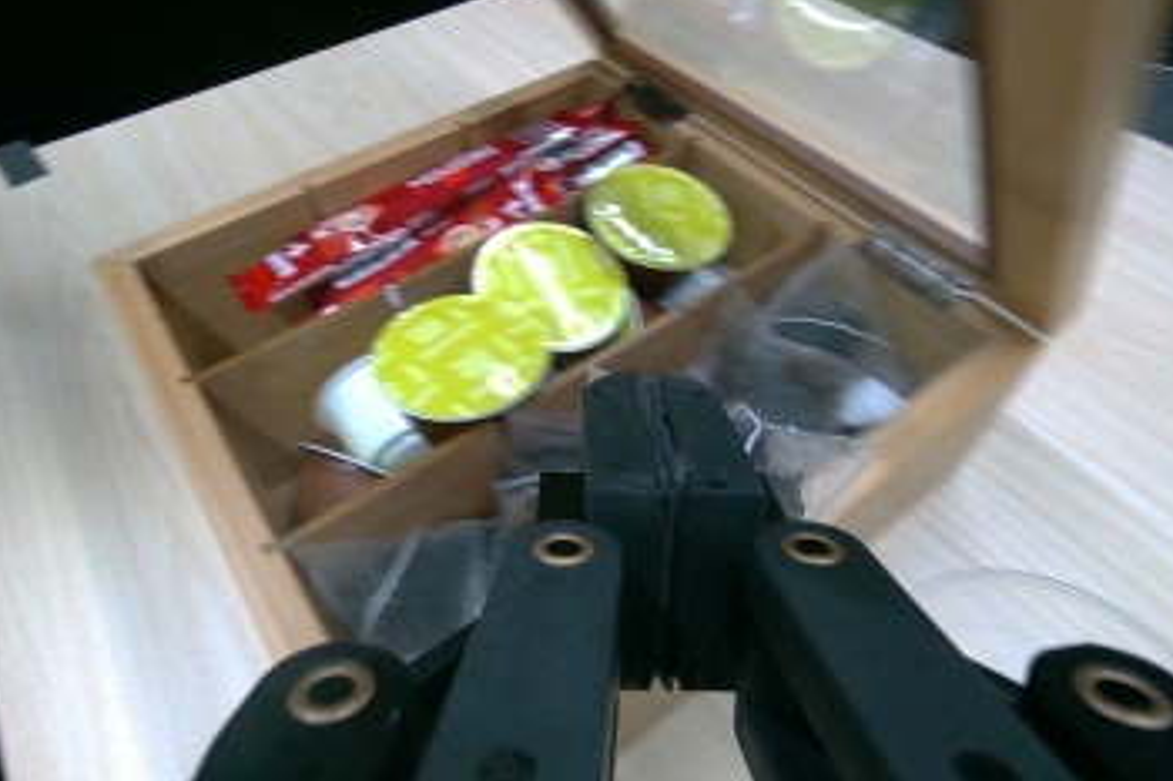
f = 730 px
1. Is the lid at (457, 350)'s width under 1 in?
no
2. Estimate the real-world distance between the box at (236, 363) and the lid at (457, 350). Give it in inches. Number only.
3
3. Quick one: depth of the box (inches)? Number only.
9
